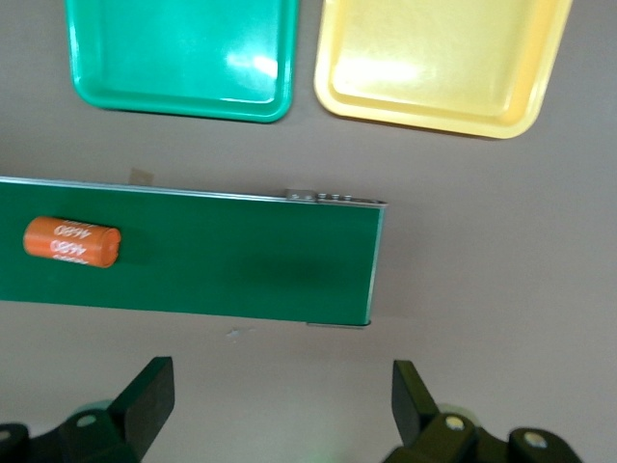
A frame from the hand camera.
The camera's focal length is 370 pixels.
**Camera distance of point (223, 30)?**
430 millimeters

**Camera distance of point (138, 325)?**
542 millimeters

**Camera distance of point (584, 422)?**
594 millimeters

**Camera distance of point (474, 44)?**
435 millimeters

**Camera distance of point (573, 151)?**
471 millimeters

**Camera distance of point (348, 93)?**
450 millimeters

